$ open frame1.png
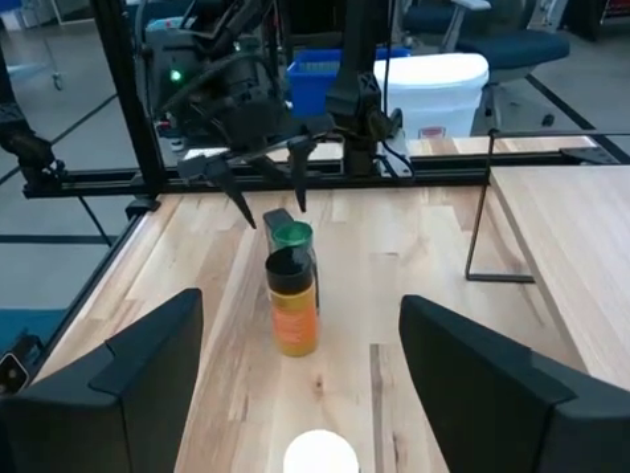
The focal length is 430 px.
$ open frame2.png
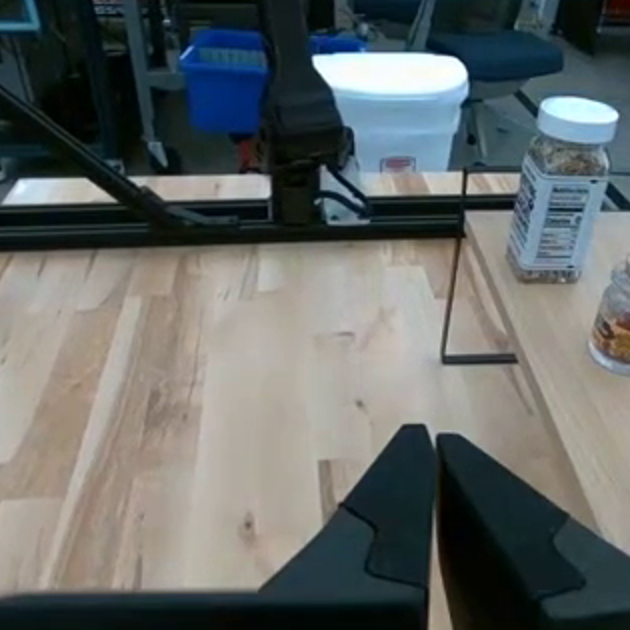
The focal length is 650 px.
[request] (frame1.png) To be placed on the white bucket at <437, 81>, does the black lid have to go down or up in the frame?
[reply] up
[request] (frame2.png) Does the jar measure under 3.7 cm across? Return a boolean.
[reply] false
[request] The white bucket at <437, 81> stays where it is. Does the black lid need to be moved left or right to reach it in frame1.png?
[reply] right
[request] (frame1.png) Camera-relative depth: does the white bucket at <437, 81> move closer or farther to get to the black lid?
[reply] closer
